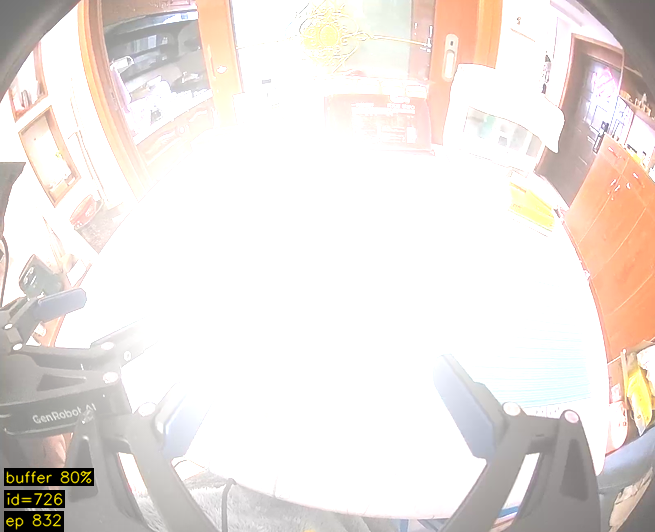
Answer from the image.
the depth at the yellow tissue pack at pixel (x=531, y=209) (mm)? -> 408 mm
